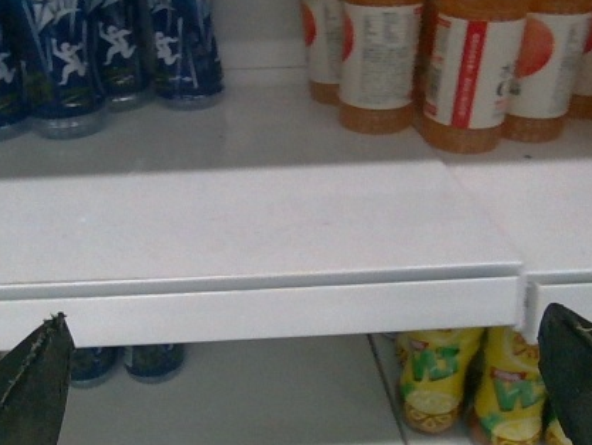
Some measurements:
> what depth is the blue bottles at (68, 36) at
0.442 m
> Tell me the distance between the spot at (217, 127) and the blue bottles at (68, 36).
0.143 m
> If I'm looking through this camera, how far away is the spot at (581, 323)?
0.096 m
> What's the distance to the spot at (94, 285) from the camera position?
0.305 m
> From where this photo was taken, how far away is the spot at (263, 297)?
0.313 m
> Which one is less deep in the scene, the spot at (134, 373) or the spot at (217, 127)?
The spot at (217, 127)
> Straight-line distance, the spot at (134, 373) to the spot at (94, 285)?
0.353 m
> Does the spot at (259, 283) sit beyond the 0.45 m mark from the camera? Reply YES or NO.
NO
